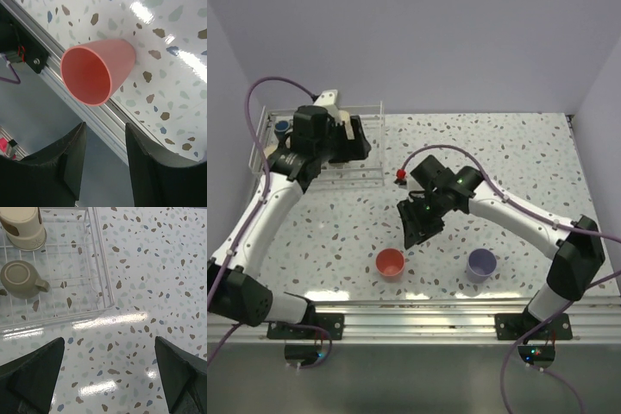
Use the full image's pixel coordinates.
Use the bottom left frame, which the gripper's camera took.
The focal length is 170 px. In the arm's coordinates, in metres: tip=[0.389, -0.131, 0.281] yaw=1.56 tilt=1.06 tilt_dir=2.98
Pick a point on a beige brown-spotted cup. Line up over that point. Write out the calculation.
Beige brown-spotted cup: at (21, 226)
Where the gripper would land: (84, 343)
Error right in the image ≈ -0.124 m
Error up in the image ≈ 0.193 m
Image right, in the arm's axes = (cos(yaw), sin(yaw)) = (cos(1.56), sin(1.56)) = (0.011, 1.000)
Image up, in the arm's axes = (-sin(yaw), cos(yaw)) = (-1.000, 0.011)
Move = error right * image right + error up * image up = -0.124 * (0.011, 1.000) + 0.193 * (-1.000, 0.011) = (-0.194, -0.122) m
Goal = tip + move = (0.389, -0.131) + (-0.194, -0.122) = (0.195, -0.253) m
Distance to move = sqrt((-0.194)^2 + (-0.122)^2) = 0.229 m
Lined up to begin with (within 0.02 m)? 0.229 >= 0.02, so no
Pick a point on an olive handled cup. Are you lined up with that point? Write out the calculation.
Olive handled cup: at (19, 278)
Where the gripper would land: (84, 343)
Error right in the image ≈ -0.124 m
Error up in the image ≈ 0.109 m
Image right, in the arm's axes = (cos(yaw), sin(yaw)) = (cos(1.56), sin(1.56)) = (0.011, 1.000)
Image up, in the arm's axes = (-sin(yaw), cos(yaw)) = (-1.000, 0.011)
Move = error right * image right + error up * image up = -0.124 * (0.011, 1.000) + 0.109 * (-1.000, 0.011) = (-0.110, -0.123) m
Goal = tip + move = (0.389, -0.131) + (-0.110, -0.123) = (0.279, -0.254) m
Distance to move = sqrt((-0.110)^2 + (-0.123)^2) = 0.165 m
Lined up (within 0.02 m)? 0.165 >= 0.02, so no
